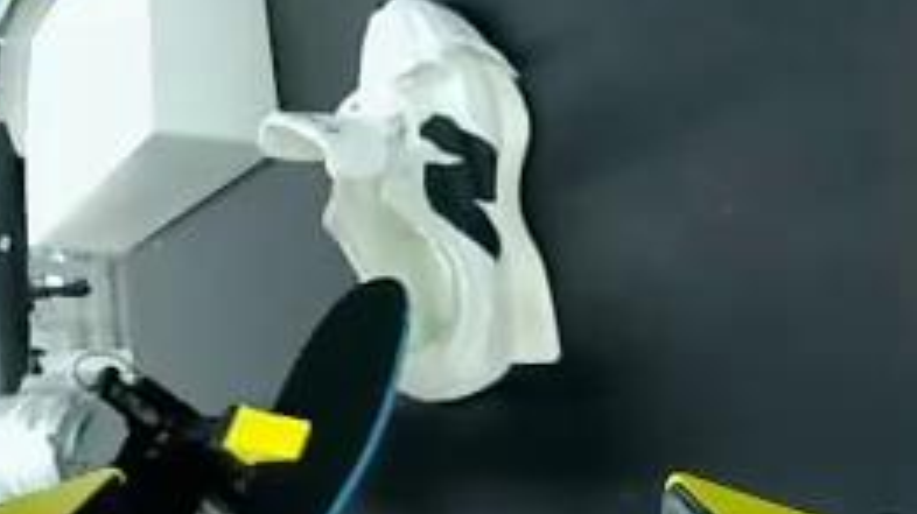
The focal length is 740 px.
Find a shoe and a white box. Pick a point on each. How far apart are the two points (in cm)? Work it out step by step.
Shoe: at (421, 152), depth ≈ 45.5 cm
White box: at (152, 50), depth ≈ 61.7 cm
Offset across the image ≈ 25.7 cm
Depth offset = 61.7 - 45.5 = 16.2 cm
Straight-line distance = √(offset across the image² + depth offset²) = √(25.7² + 16.2²) = 30.4 cm
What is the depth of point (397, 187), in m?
0.436
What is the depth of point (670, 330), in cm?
41.3
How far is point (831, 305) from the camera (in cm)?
34.5
